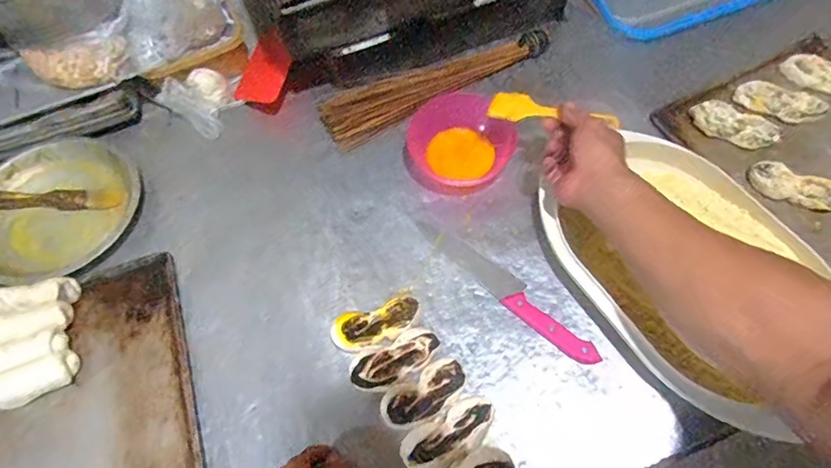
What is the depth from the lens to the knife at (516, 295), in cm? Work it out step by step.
Edges: (432, 225), (595, 364)
True size across the line of sight ≈ 25.7 cm
Apparent size = √((595 - 432)² + (364 - 225)²) = 214 px
Focal length ≈ 490 px
Distance from the camera = focal length · true size / apparent size = 490 · 25.7 / 214 = 58.8 cm
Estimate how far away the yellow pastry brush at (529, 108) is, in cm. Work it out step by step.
Edges: (491, 100), (619, 128)
True size across the line of sight ≈ 15.7 cm
Apparent size = √((619 - 491)² + (128 - 100)²) = 131 px
Distance from the camera = focal length · true size / apparent size = 490 · 15.7 / 131 = 58.7 cm
